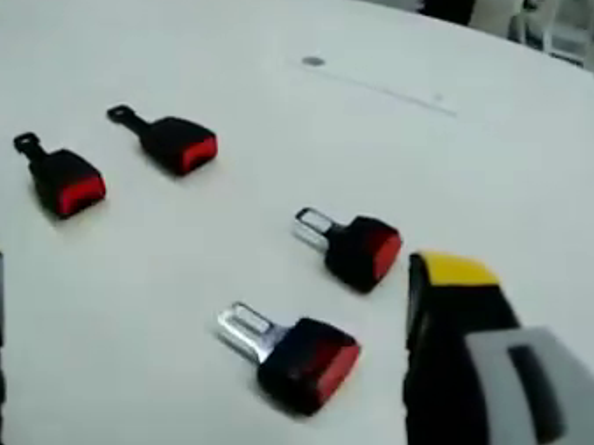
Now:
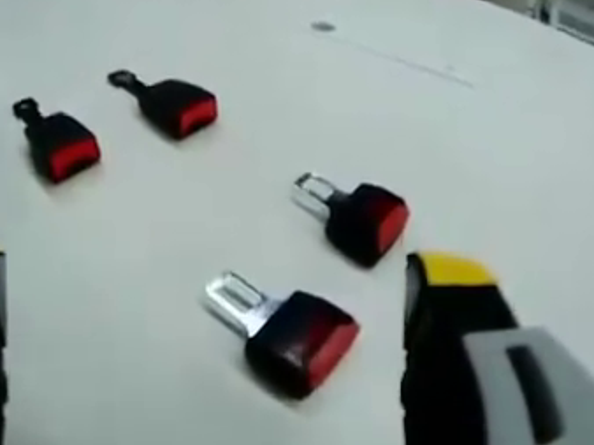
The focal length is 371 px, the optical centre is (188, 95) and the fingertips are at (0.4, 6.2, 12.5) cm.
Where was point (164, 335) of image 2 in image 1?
[178, 362]
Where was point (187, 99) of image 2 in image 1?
[188, 136]
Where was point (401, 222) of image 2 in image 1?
[395, 251]
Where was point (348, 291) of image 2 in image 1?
[349, 316]
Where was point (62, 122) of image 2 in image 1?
[66, 158]
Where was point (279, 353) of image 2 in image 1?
[288, 375]
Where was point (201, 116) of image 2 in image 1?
[202, 154]
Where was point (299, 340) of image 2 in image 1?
[306, 362]
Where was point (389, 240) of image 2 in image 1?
[384, 267]
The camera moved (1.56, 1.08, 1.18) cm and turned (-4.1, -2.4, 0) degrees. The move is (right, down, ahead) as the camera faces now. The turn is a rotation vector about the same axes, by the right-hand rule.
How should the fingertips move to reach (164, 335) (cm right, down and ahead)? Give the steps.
Match in image 1: (178, 362)
Lens distortion: too large to triangulate
Depth by eye ≈ 18.0 cm
Right of the camera ≈ -1.4 cm
Down from the camera ≈ 13.7 cm
From the fingertips = (right, down, depth) - fingertips = (-1.4, 13.7, 18.0) - (0.4, 6.2, 12.5) = (-1.8, 7.5, 5.5) cm
Would the fingertips close on that exact spot? no
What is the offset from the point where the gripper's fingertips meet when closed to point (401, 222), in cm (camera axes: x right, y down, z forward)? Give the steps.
Match in image 1: (395, 251)
Lens distortion: too large to triangulate
Depth by eye ≈ 21.1 cm
Right of the camera ≈ 14.4 cm
Down from the camera ≈ 8.6 cm
From the fingertips = (right, down, depth) - fingertips = (14.4, 8.6, 21.1) - (0.4, 6.2, 12.5) = (14.0, 2.4, 8.6) cm
Would the fingertips close on that exact spot? no
